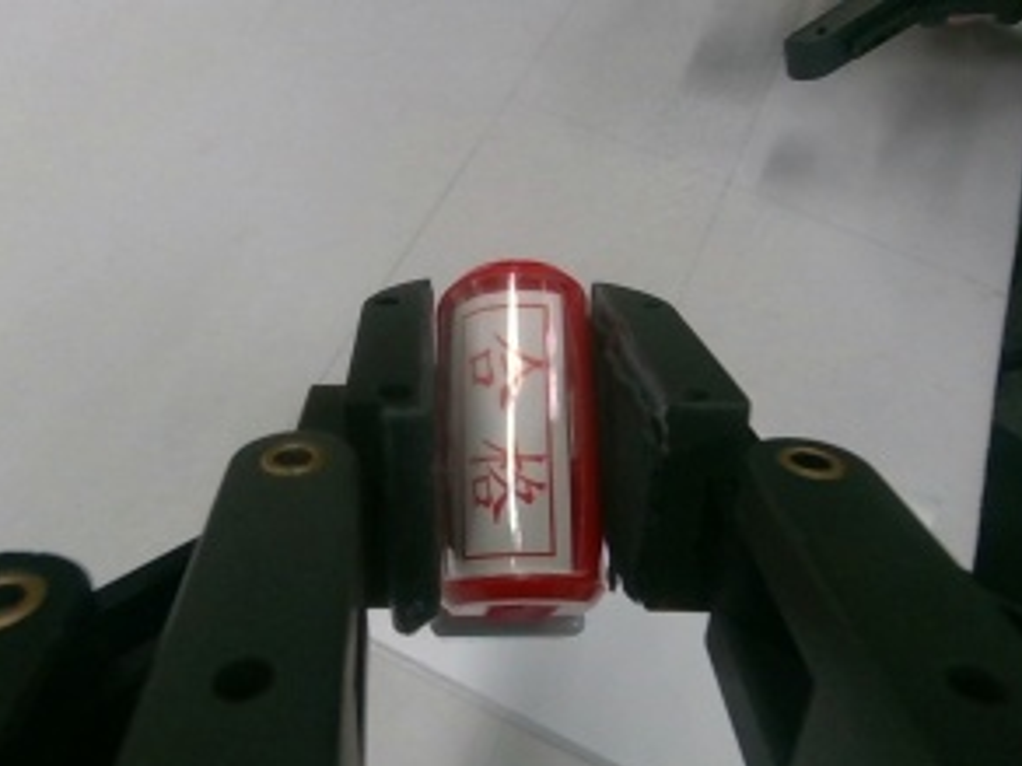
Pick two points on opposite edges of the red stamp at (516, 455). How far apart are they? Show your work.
Real size ~ 5.2 cm
Endpoints: (516, 260), (516, 631)
Size in the image = 631 - 260 = 371 px
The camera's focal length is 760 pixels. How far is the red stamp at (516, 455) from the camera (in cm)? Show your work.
Distance from the camera = focal length * real size / size in the image = 760 * 5.2 / 371 = 10.7 cm
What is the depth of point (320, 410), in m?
0.10
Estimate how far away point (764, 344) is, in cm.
25.7
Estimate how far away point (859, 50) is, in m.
0.26
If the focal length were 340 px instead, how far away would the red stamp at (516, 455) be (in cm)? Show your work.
Distance from the camera = focal length * real size / size in the image = 340 * 5.2 / 371 = 4.8 cm
